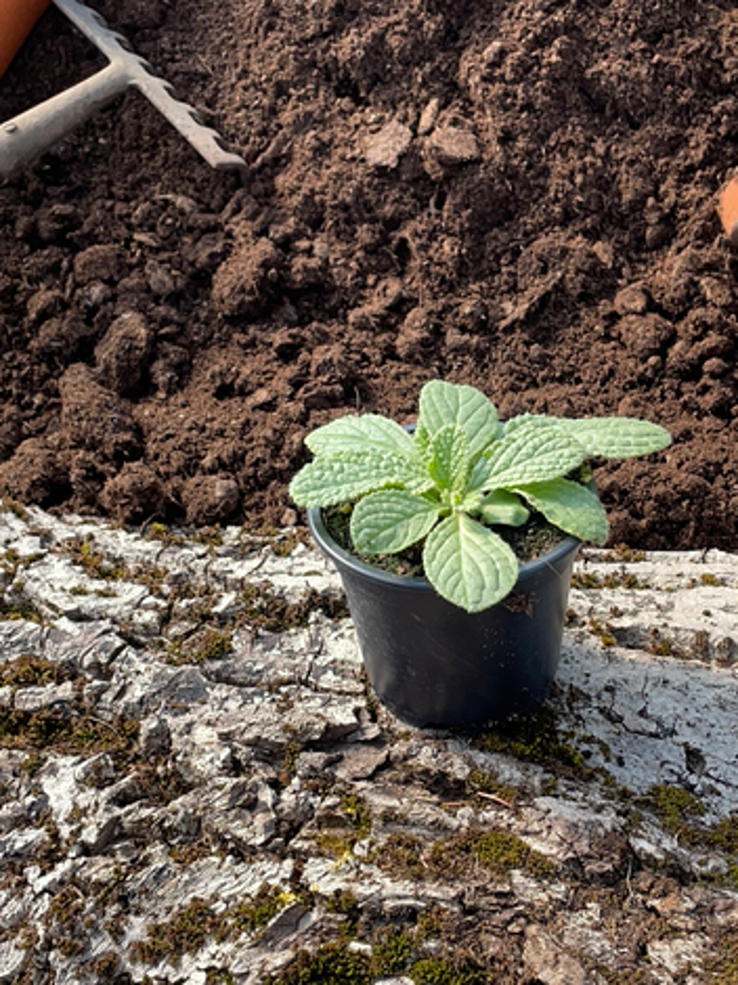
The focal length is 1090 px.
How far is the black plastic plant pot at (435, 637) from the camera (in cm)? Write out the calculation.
Endpoints: (318, 544), (578, 544)
Real span ≈ 9.2 cm
Span in pixels = 578 - 318 = 260 px
Depth = focal length * real span / span in pixels = 1090 * 9.2 / 260 = 38.6 cm
